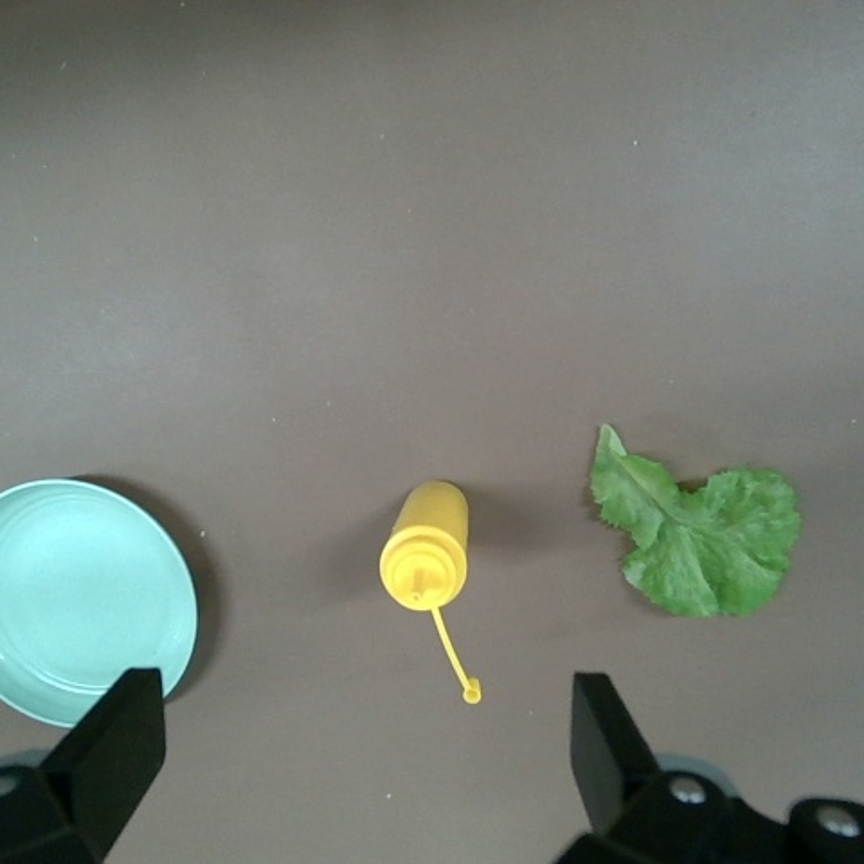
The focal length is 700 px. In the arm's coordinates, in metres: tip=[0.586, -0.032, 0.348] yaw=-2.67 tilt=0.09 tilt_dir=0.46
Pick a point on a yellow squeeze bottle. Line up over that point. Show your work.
Yellow squeeze bottle: at (425, 549)
Spot straight below the gripper: (445, 461)
Offset right in the image: about -0.004 m
Offset up in the image: about -0.025 m
Image right, in the arm's axes = (cos(yaw), sin(yaw)) = (cos(-2.67), sin(-2.67)) = (-0.891, -0.454)
Image up, in the arm's axes = (-sin(yaw), cos(yaw)) = (0.454, -0.891)
Move = offset right * image right + offset up * image up = -0.004 * (-0.891, -0.454) + (-0.025) * (0.454, -0.891) = (-0.008, 0.024) m
Goal = tip + move = (0.586, -0.032) + (-0.008, 0.024) = (0.578, -0.008) m
Length of the move = sqrt((-0.008)^2 + 0.024^2) = 0.025 m
Already lined up (within 0.02 m)? 0.025 >= 0.02, so no
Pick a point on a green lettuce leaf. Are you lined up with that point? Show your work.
Green lettuce leaf: at (713, 544)
Spot straight below the gripper: (445, 461)
Offset right in the image: about 0.190 m
Offset up in the image: about -0.059 m
Image right, in the arm's axes = (cos(yaw), sin(yaw)) = (cos(-2.67), sin(-2.67)) = (-0.891, -0.454)
Image up, in the arm's axes = (-sin(yaw), cos(yaw)) = (0.454, -0.891)
Move = offset right * image right + offset up * image up = 0.190 * (-0.891, -0.454) + (-0.059) * (0.454, -0.891) = (-0.196, -0.034) m
Goal = tip + move = (0.586, -0.032) + (-0.196, -0.034) = (0.390, -0.066) m
Length of the move = sqrt((-0.196)^2 + (-0.034)^2) = 0.199 m
Lined up (within 0.02 m)? 0.199 >= 0.02, so no
